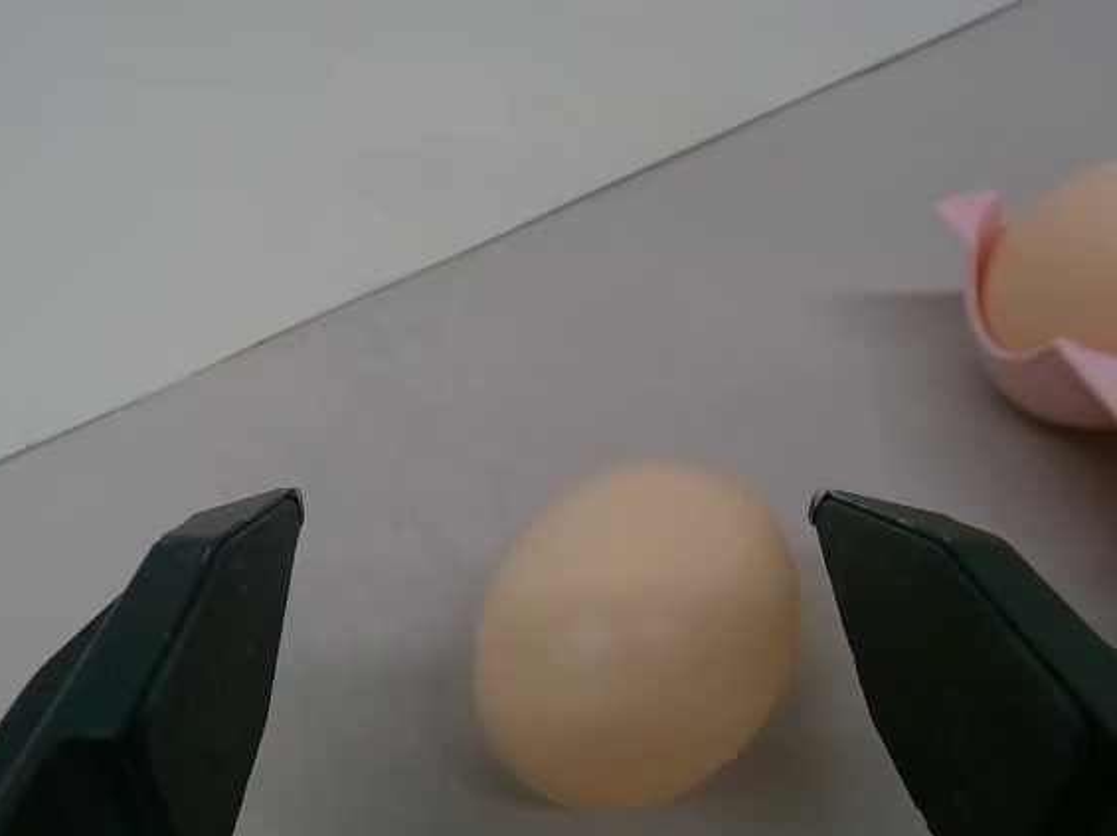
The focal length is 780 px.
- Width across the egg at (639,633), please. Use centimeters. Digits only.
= 3.8
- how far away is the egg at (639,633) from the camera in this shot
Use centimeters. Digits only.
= 9.2
